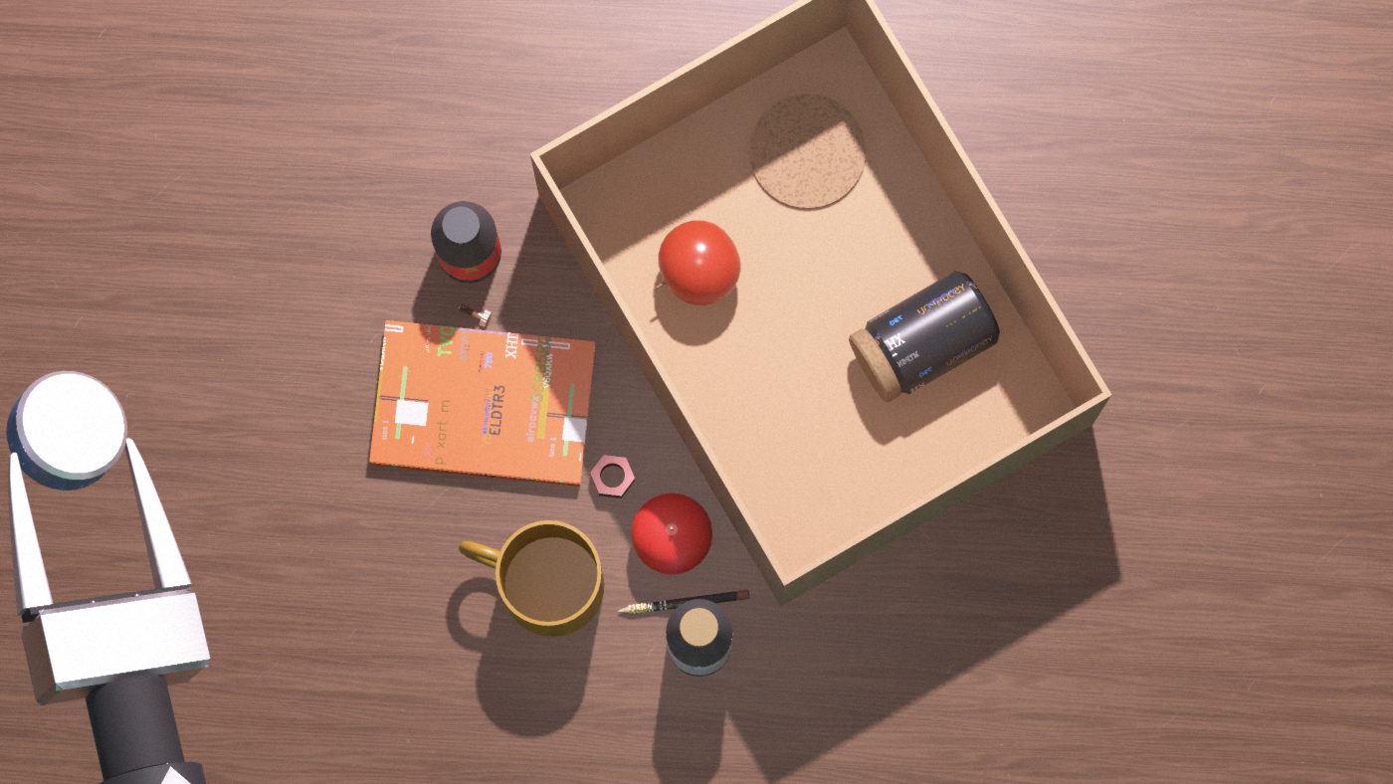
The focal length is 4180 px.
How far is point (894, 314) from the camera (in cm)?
342.4
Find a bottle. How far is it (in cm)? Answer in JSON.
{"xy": [698, 637], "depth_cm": 329.3}
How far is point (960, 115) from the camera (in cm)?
351.1
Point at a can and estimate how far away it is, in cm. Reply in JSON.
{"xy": [67, 430], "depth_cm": 308.9}
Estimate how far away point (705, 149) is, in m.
3.504
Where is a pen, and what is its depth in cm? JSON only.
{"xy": [679, 602], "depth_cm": 344.3}
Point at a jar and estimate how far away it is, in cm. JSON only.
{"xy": [924, 336], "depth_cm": 341.0}
